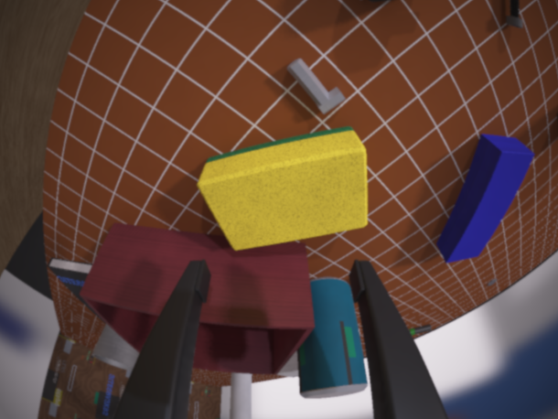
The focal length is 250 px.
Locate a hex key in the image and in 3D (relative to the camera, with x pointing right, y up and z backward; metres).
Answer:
[315,87], at (0.019, 0.065, -0.122)

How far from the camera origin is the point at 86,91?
0.118m

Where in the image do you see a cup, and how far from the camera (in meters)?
(114,349), 0.251 meters

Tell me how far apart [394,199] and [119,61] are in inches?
8.63

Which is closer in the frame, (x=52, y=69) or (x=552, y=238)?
(x=552, y=238)

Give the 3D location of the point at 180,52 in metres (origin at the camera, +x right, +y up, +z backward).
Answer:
(-0.055, 0.087, -0.112)

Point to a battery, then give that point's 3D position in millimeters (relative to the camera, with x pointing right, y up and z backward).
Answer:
(420, 329), at (280, -238, -400)

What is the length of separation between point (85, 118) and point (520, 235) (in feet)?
1.616

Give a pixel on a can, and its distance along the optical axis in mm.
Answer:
(331,344), 197 mm

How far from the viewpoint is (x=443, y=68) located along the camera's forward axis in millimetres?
114

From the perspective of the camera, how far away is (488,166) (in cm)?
13.8

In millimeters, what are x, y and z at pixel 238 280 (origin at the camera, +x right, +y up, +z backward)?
(-31, -53, -180)

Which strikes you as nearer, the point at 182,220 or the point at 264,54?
the point at 264,54

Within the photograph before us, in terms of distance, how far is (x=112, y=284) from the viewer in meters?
0.155

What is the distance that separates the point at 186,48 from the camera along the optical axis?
0.363 ft

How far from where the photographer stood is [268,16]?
0.333ft

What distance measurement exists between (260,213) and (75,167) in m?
0.161

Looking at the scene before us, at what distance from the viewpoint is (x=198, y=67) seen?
0.119 meters

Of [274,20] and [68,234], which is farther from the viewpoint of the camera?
[68,234]

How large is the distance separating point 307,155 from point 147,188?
126mm

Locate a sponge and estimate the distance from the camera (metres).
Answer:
(288, 188), 0.140 metres

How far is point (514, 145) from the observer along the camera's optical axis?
0.421 ft

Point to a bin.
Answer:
(233, 295)
